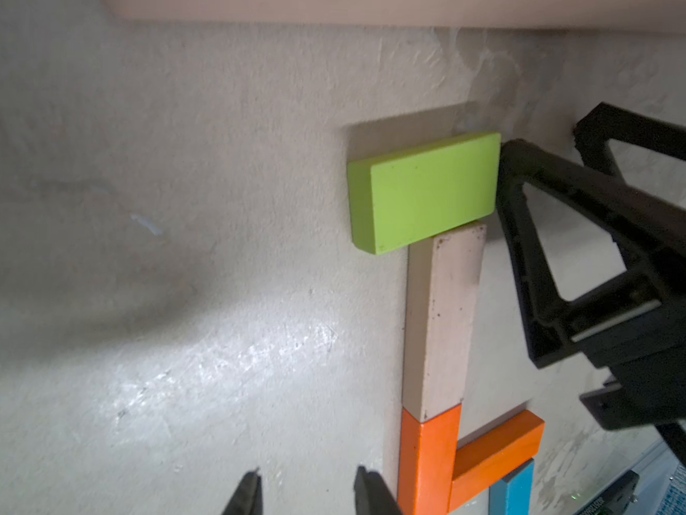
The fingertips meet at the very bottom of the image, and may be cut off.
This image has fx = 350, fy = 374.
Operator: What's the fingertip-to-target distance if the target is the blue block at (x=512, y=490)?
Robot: 0.225m.
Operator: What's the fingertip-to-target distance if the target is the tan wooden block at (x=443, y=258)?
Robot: 0.090m.
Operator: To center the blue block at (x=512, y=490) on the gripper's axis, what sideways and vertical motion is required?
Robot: 0.141m right / 0.144m down.
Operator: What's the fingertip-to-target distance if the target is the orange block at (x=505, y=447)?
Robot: 0.184m.
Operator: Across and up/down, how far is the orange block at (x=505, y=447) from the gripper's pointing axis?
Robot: 0.122m right / 0.097m down.
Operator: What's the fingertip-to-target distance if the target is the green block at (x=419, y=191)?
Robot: 0.094m.
